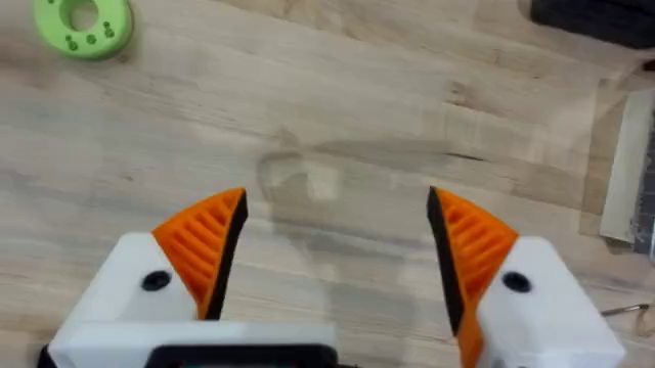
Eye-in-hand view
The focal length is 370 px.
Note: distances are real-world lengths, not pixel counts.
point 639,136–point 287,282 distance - 45 centimeters.
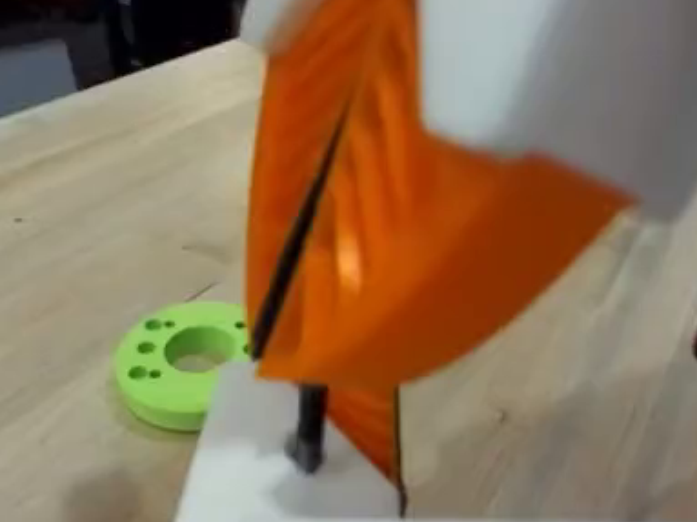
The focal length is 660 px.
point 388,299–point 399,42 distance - 4 centimeters.
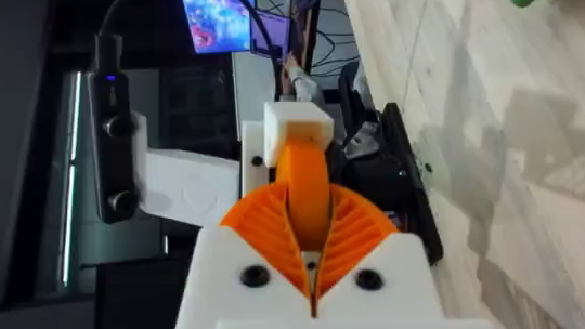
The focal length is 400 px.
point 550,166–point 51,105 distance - 270 centimeters.
